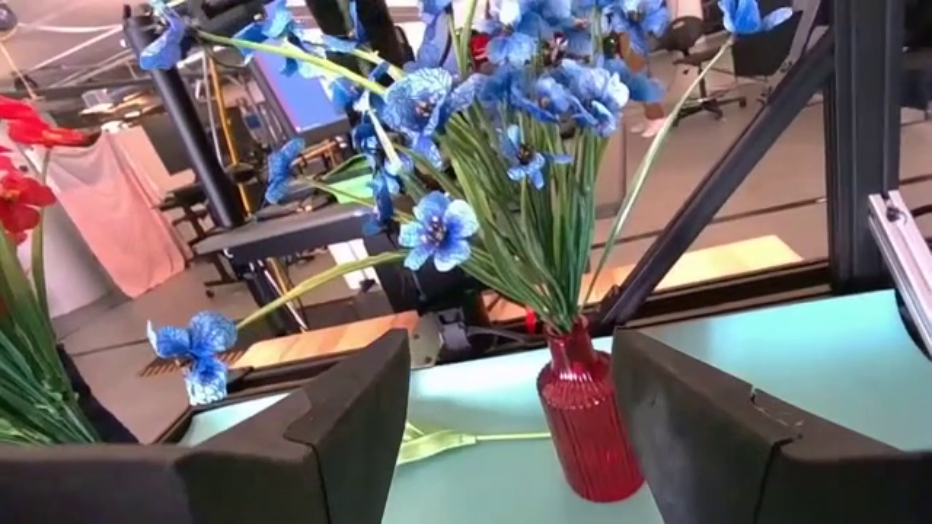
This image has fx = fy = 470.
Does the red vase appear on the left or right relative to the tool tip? right
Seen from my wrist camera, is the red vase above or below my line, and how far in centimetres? 11.0 down
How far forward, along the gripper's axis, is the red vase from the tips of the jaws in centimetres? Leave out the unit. 15.5
